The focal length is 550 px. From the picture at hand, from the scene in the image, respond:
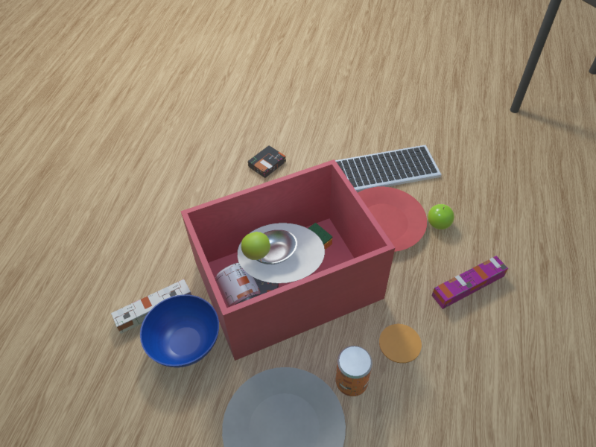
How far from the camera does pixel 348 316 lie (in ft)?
4.404

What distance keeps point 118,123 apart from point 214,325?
2.810ft

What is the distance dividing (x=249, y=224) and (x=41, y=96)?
1.008 meters

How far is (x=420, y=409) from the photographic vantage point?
1.198 m

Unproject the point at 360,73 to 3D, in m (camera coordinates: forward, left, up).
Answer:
(1.936, -0.221, 0.533)

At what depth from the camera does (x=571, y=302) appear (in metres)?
1.355

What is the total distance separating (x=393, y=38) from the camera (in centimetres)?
206.5

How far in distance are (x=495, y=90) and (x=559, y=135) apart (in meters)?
0.273

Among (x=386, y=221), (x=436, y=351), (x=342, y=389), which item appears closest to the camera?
(x=342, y=389)

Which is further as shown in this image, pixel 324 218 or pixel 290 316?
pixel 324 218

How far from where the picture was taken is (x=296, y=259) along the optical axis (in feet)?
4.352

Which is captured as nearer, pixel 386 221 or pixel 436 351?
pixel 436 351

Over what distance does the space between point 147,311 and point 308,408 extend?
450 millimetres

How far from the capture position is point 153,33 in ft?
6.931

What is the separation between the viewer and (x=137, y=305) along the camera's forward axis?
1329mm

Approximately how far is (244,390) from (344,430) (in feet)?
0.769

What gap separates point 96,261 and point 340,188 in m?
0.679

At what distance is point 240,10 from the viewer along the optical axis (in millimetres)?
2204

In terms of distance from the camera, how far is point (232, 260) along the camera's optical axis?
56.97 inches

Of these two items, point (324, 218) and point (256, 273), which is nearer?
point (256, 273)

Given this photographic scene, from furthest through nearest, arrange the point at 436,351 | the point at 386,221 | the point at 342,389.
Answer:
the point at 386,221 → the point at 436,351 → the point at 342,389

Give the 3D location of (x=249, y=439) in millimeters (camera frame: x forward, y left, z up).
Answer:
(1160, 104, -460)

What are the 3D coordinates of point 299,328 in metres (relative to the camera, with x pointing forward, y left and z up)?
(1.294, -0.003, -0.250)
